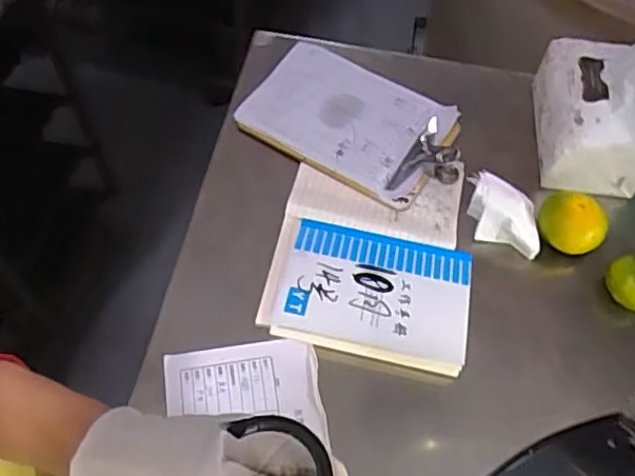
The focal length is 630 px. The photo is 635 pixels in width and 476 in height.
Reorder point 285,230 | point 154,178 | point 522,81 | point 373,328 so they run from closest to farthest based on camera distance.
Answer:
point 373,328, point 285,230, point 522,81, point 154,178

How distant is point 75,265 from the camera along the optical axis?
48.57 inches

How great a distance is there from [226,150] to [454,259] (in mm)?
261

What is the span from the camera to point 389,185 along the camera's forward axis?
0.648m

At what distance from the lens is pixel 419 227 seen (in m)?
0.630

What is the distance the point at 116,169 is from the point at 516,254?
35.91 inches

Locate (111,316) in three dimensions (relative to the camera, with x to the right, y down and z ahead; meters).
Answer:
(-0.420, 0.160, 1.285)

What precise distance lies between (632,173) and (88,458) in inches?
22.68

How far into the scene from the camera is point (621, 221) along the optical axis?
0.751 m

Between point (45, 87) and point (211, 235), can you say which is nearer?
point (211, 235)

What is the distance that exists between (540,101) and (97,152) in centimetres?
90.7

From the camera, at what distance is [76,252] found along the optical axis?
1240 mm

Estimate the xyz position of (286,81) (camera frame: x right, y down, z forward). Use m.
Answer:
(-0.034, -0.177, 0.713)

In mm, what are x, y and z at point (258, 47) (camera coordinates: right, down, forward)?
(-72, -231, 770)

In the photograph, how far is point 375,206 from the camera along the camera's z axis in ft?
2.100

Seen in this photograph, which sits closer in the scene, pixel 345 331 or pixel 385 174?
pixel 345 331

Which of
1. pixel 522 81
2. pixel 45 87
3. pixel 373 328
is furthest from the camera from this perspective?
pixel 45 87

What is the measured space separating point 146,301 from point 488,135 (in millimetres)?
805

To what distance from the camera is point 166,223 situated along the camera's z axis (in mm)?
1317

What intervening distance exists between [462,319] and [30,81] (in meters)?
0.883

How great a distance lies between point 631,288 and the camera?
58.4 cm

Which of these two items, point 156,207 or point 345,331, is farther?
point 156,207

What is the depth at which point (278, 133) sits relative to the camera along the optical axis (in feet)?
2.212
